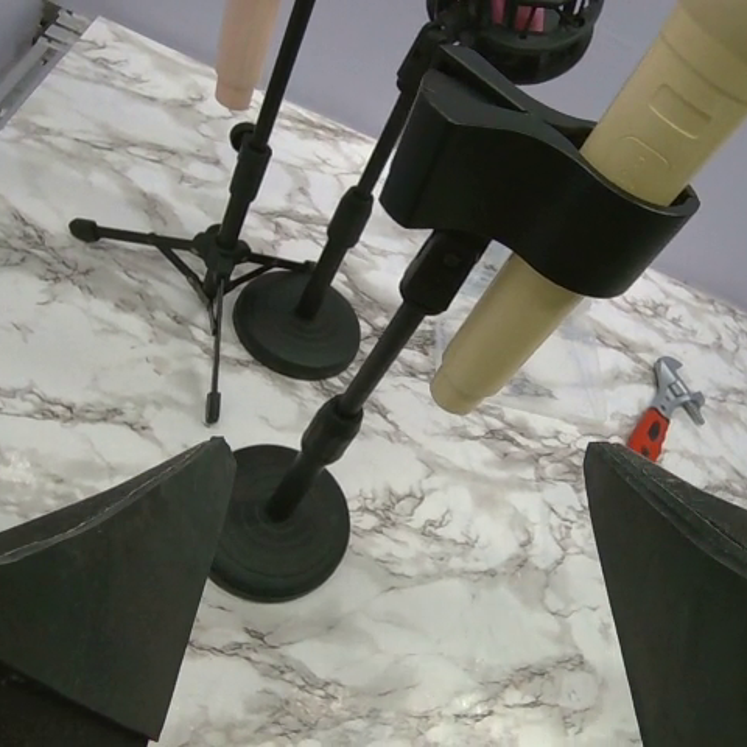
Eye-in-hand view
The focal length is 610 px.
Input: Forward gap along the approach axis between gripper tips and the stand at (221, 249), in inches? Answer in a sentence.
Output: Measured along the approach axis, the fingertips are short of the stand at (221, 249) by 10.9 in.
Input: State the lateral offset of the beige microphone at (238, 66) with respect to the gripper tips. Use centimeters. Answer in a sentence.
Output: With respect to the gripper tips, the lateral displacement of the beige microphone at (238, 66) is 13.0 cm left.
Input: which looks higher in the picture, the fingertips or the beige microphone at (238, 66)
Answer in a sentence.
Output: The beige microphone at (238, 66) is higher in the picture.
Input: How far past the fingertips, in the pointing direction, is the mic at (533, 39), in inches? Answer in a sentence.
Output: The forward distance from the fingertips along the tool axis to the mic at (533, 39) is 11.2 in.
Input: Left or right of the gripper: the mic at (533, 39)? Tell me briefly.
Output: Measured against the claw, the mic at (533, 39) lies right.
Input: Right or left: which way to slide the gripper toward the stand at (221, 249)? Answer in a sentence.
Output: Aligning the TCP with the stand at (221, 249) requires a shift to the left.
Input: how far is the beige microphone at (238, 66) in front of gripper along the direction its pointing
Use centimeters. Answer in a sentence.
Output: Depth-wise, along the approach, the beige microphone at (238, 66) lies in front of the fingers by 35.0 cm.
